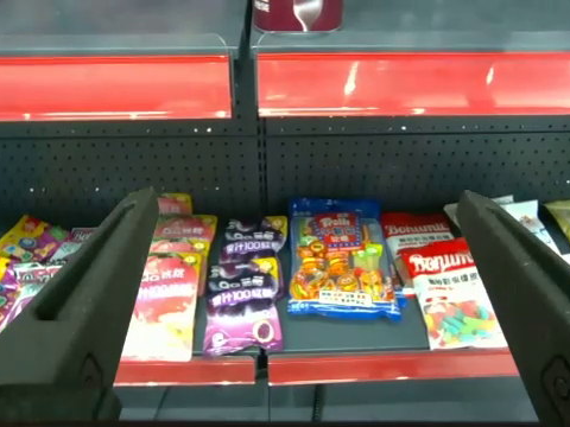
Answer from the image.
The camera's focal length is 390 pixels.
camera range to the spot at pixel x=295, y=25: 25.8 cm
true distance the spot at pixel x=568, y=380 to the spot at pixel x=194, y=367: 51.1 cm
deeper of the spot at pixel x=416, y=205 and the spot at pixel x=221, y=364: the spot at pixel x=416, y=205
